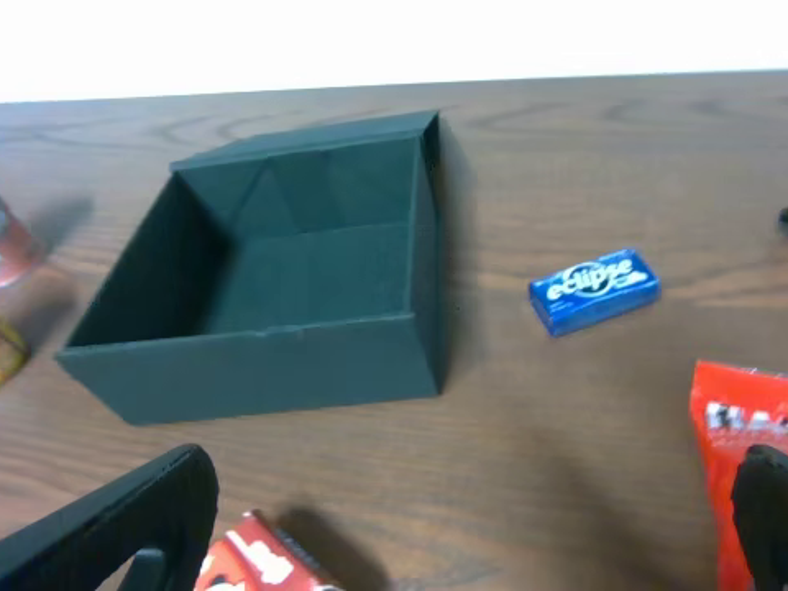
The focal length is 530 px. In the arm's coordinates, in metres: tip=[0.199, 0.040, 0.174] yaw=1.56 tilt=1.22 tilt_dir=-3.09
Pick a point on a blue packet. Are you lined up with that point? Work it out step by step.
Blue packet: at (611, 284)
Where the gripper would land, going straight down: below the image
Offset right in the image ≈ 0.064 m
Offset up in the image ≈ 0.206 m
Image right, in the arm's axes = (cos(yaw), sin(yaw)) = (cos(1.56), sin(1.56)) = (0.011, 1.000)
Image up, in the arm's axes = (-sin(yaw), cos(yaw)) = (-1.000, 0.011)
Move = offset right × image right + offset up × image up = 0.064 × (0.011, 1.000) + 0.206 × (-1.000, 0.011) = (-0.205, 0.066) m
New position = tip + move = (0.199, 0.040) + (-0.205, 0.066) = (-0.006, 0.106) m
Length of the move = √((-0.205)² + 0.066²) = 0.215 m
Lined up (within 0.02 m)? 0.215 ≥ 0.02, so no
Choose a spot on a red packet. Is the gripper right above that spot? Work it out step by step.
Red packet: at (256, 560)
Where the gripper would land, going straight down: below the image
Offset right in the image ≈ -0.116 m
Offset up in the image ≈ 0.038 m
Image right, in the arm's axes = (cos(yaw), sin(yaw)) = (cos(1.56), sin(1.56)) = (0.011, 1.000)
Image up, in the arm's axes = (-sin(yaw), cos(yaw)) = (-1.000, 0.011)
Move = offset right × image right + offset up × image up = -0.116 × (0.011, 1.000) + 0.038 × (-1.000, 0.011) = (-0.039, -0.116) m
New position = tip + move = (0.199, 0.040) + (-0.039, -0.116) = (0.160, -0.076) m
Length of the move = √((-0.039)² + (-0.116)²) = 0.122 m
Lined up (within 0.02 m)? 0.122 ≥ 0.02, so no
